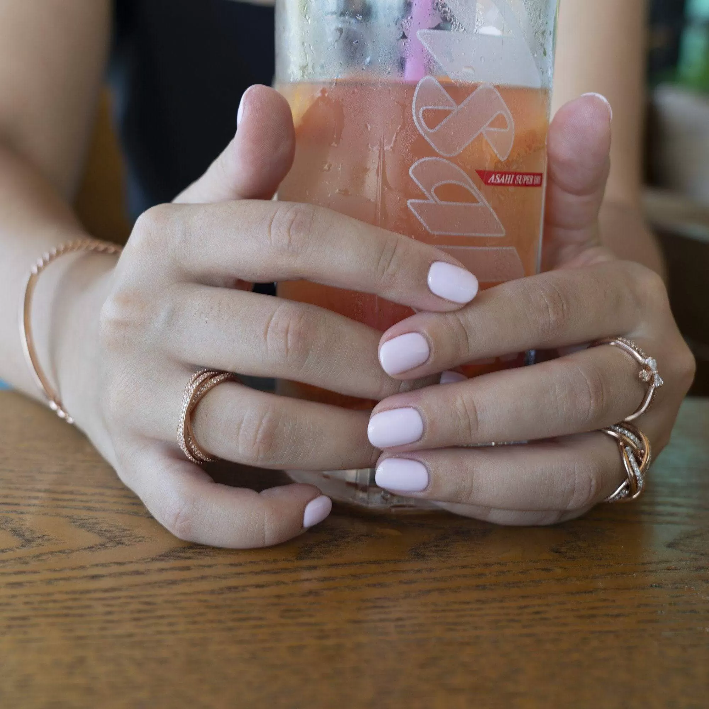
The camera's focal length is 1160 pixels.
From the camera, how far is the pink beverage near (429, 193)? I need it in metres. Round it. 0.27 metres
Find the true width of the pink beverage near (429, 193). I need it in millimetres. 61 millimetres
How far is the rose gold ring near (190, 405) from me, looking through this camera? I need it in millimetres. 269 millimetres
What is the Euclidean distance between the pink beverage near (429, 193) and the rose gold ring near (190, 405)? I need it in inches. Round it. 3 inches
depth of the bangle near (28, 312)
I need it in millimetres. 343 millimetres
